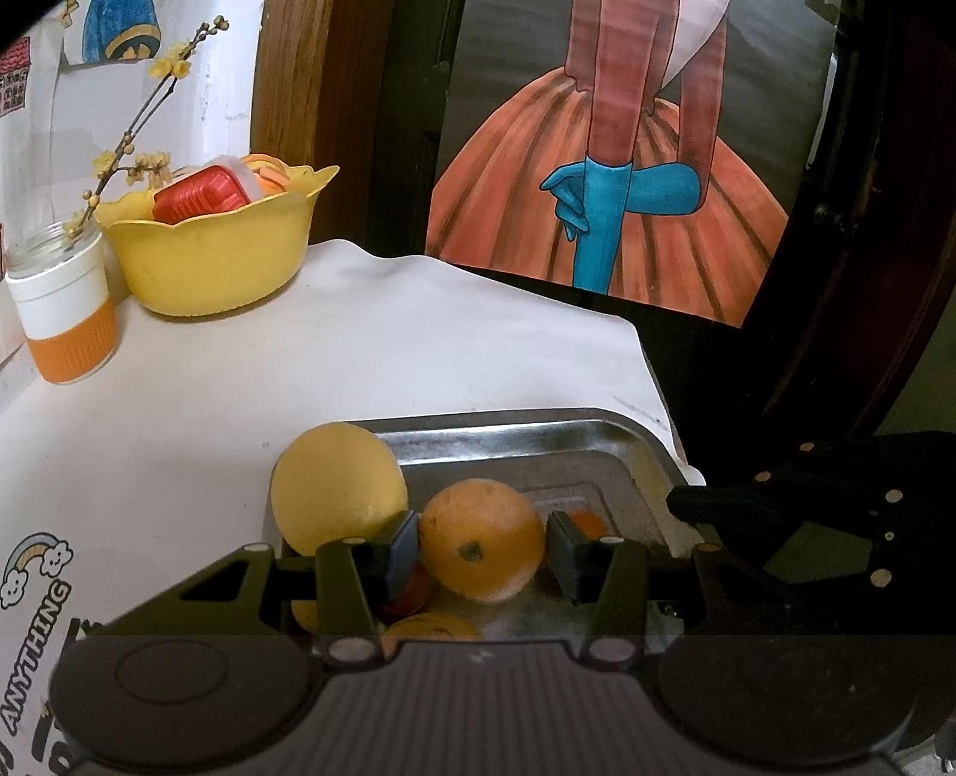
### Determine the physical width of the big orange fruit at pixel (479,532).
1.8 inches

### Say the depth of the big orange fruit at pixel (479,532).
5.7 inches

